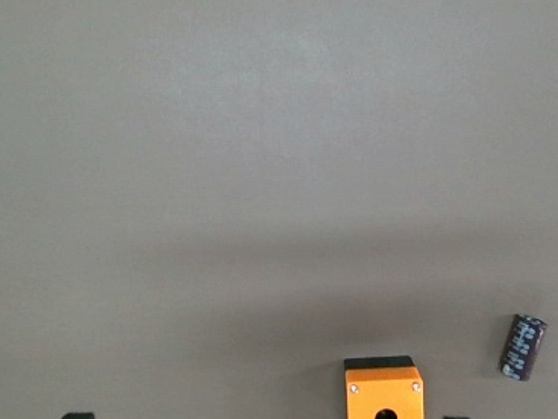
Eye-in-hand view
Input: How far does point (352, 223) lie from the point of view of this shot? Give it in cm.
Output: about 59.3 cm
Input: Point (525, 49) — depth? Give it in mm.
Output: about 563 mm
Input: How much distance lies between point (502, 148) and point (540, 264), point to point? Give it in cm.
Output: about 12.7 cm
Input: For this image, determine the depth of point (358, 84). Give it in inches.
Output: about 22.7 in
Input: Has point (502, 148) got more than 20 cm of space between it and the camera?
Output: yes
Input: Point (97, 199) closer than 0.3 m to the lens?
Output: no
